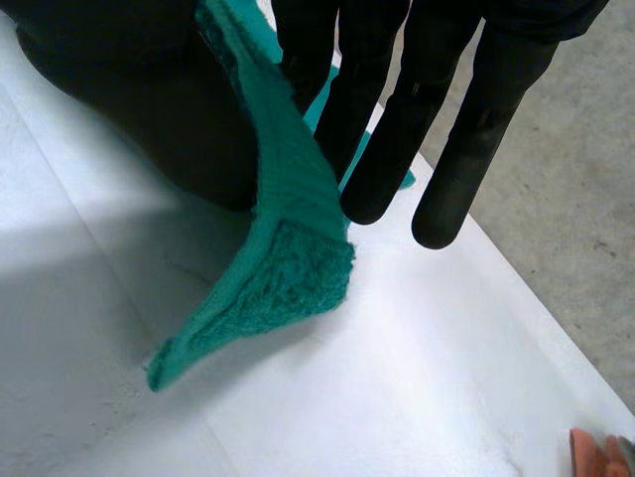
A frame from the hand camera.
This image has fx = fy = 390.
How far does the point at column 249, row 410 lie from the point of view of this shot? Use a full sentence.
The estimated depth of the point at column 249, row 410 from the camera is 14.3 cm.
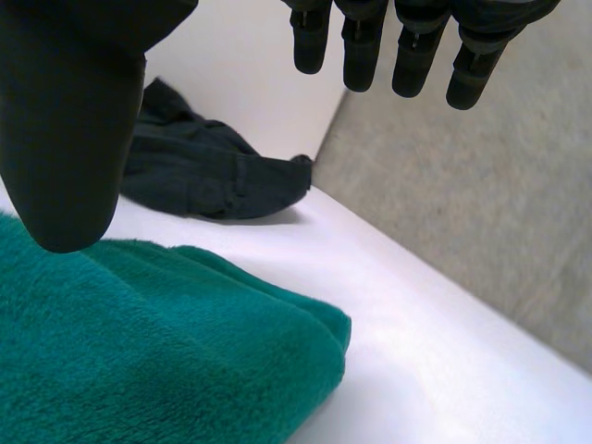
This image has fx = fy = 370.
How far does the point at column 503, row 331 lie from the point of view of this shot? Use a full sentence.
The estimated depth of the point at column 503, row 331 from the camera is 54.0 cm.
